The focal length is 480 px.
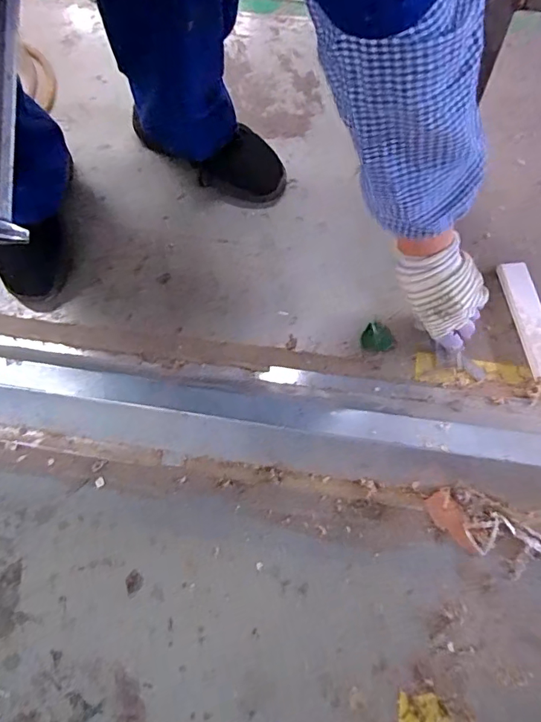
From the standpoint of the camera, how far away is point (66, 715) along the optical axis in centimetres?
42.5

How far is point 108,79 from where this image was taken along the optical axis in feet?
2.60

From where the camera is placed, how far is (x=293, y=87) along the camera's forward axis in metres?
0.75

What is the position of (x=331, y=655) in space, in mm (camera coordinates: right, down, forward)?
(55, 269, 437)

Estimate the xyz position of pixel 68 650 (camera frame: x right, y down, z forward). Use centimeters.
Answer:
(-18.8, 27.0, 44.6)

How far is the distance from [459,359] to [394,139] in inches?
11.92

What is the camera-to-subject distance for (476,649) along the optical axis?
0.44m

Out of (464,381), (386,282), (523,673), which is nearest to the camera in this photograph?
(523,673)

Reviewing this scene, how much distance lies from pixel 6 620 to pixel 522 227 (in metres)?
0.74

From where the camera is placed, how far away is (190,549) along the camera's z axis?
0.48 meters

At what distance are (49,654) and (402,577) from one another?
0.34 meters

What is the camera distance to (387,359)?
1.836 feet

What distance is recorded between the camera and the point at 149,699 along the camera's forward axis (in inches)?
16.90

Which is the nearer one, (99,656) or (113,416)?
(99,656)

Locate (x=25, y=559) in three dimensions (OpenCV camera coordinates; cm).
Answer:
(-24.8, 20.0, 48.3)

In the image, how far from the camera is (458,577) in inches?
18.09

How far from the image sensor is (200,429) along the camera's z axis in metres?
0.50

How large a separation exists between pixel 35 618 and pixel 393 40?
0.55m

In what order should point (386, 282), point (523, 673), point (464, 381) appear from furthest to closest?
point (386, 282), point (464, 381), point (523, 673)

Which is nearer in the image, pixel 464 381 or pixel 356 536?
pixel 356 536

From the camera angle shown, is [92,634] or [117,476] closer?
[92,634]

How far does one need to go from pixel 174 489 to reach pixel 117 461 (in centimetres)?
7.1

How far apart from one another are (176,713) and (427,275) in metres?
0.47
